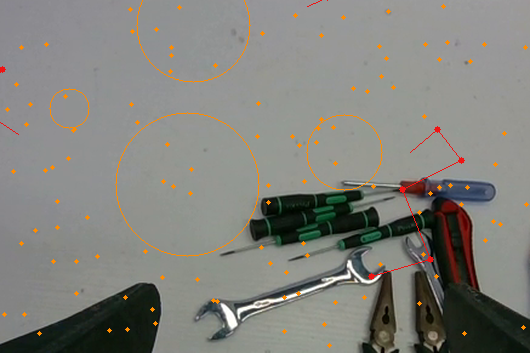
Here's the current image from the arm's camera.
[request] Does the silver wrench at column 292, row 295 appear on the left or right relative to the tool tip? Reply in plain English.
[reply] Left, that's it.
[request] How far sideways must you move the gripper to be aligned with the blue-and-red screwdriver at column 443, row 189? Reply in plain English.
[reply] Just about 12.9 cm right.
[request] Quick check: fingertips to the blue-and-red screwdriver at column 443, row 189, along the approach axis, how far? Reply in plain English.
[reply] It's 25.2 cm.
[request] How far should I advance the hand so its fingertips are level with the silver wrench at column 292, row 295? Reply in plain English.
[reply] The silver wrench at column 292, row 295 is 13.8 cm ahead.
